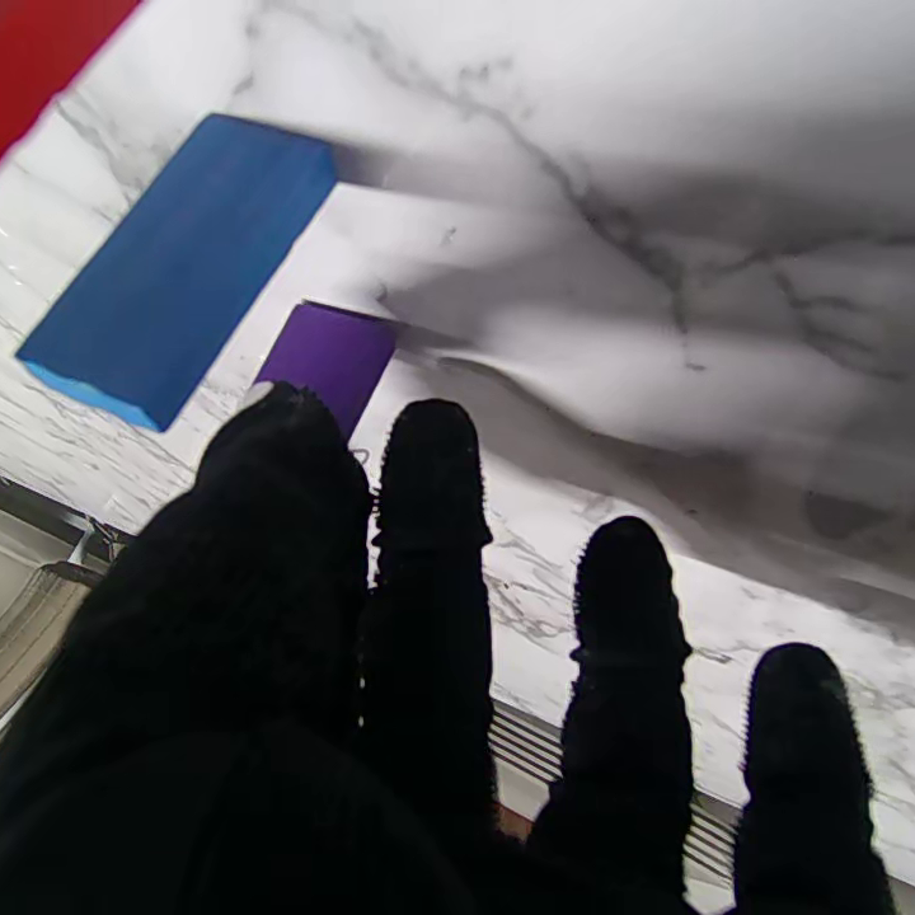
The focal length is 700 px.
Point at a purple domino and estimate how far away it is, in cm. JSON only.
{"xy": [334, 345], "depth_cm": 11.4}
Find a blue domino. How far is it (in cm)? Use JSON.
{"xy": [125, 345], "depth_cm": 8.1}
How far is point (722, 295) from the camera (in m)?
0.083
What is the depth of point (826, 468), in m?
0.102
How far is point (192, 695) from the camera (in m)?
0.060
